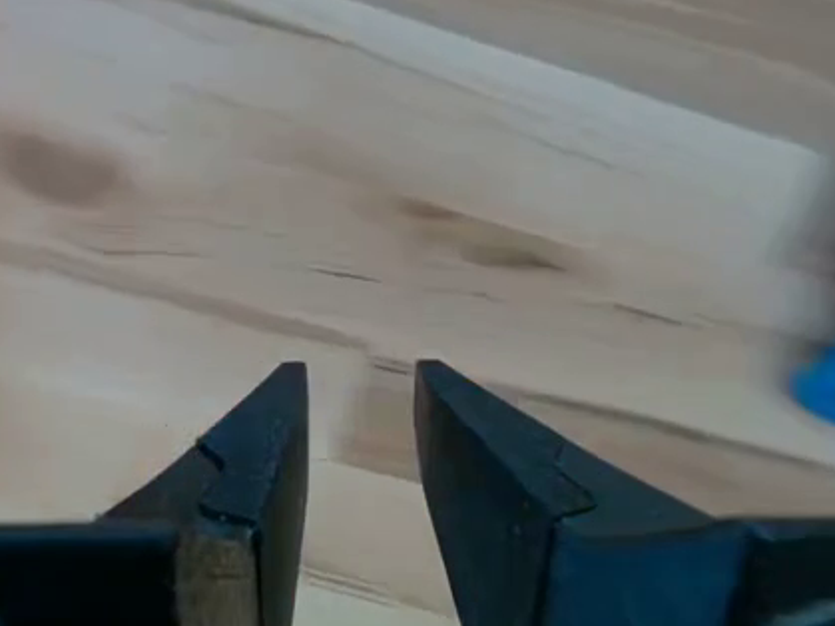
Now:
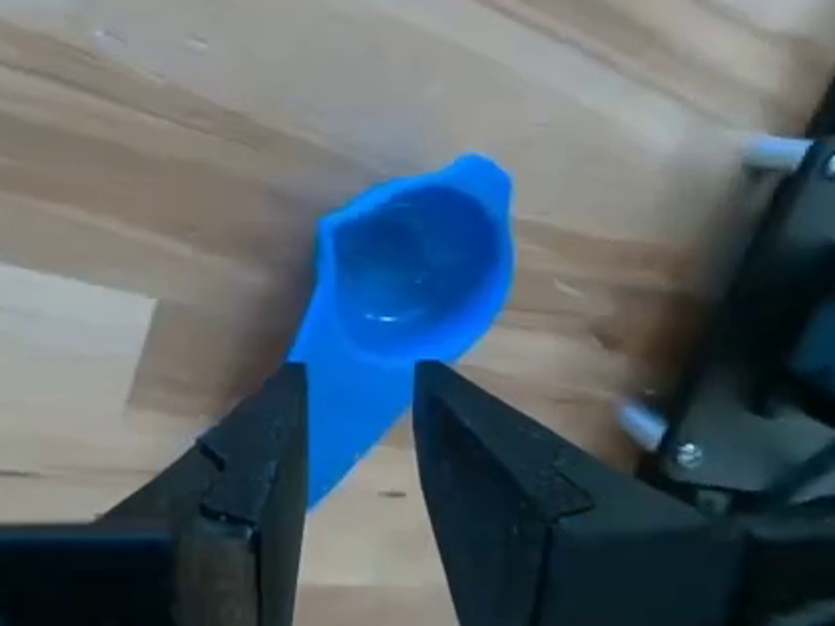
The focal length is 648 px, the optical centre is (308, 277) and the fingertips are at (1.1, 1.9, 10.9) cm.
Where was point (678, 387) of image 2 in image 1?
out of view
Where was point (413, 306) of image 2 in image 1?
out of view
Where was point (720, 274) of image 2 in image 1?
out of view
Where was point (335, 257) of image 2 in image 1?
out of view
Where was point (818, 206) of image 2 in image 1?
out of view
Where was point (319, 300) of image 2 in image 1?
out of view
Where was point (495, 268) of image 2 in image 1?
out of view
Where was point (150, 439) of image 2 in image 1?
[788, 300]
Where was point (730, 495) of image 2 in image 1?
out of view
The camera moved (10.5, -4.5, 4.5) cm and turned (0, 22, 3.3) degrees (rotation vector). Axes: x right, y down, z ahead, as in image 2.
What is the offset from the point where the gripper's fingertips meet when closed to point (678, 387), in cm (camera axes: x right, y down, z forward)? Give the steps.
In image 1: out of view, so can't triangulate
Depth: about 22.6 cm
Right of the camera = (x - centre x) * depth / focal length = (678 - 308) * 22.6 / 648 = 12.9 cm
Down from the camera = (y - centre y) * depth / focal length = (387 - 277) * 22.6 / 648 = 3.8 cm
Offset = (right, down, depth) - fingertips = (12.9, 3.8, 22.6) - (1.1, 1.9, 10.9) = (11.8, 1.9, 11.7) cm
Between the fingers? no
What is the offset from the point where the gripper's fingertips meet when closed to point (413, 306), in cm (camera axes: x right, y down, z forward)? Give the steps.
In image 1: out of view, so can't triangulate
Depth: about 18.4 cm
Right of the camera = (x - centre x) * depth / focal length = (413 - 308) * 18.4 / 648 = 3.0 cm
Down from the camera = (y - centre y) * depth / focal length = (306 - 277) * 18.4 / 648 = 0.8 cm
Offset = (right, down, depth) - fingertips = (3.0, 0.8, 18.4) - (1.1, 1.9, 10.9) = (1.9, -1.1, 7.5) cm
Between the fingers? no
